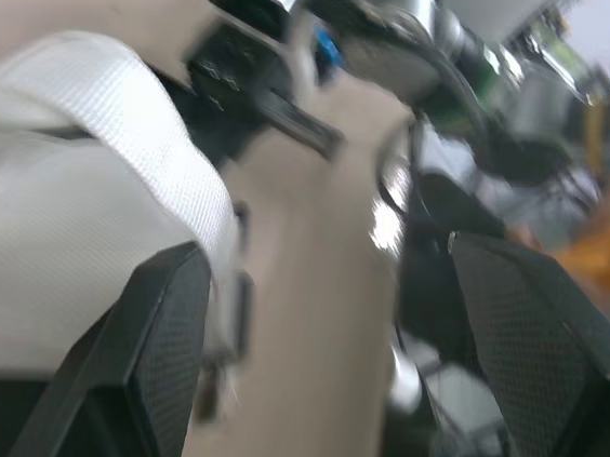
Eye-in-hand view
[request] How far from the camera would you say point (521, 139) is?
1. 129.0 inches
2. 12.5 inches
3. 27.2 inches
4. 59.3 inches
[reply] 2. 12.5 inches
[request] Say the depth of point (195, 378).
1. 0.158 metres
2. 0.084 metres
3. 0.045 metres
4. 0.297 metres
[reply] 2. 0.084 metres
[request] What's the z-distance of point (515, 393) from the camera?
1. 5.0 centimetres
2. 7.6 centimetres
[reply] 2. 7.6 centimetres
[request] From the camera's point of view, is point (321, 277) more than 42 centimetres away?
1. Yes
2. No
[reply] 2. No
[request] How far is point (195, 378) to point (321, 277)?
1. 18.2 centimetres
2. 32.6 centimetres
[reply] 1. 18.2 centimetres
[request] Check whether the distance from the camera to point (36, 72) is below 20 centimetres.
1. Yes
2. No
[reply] 1. Yes
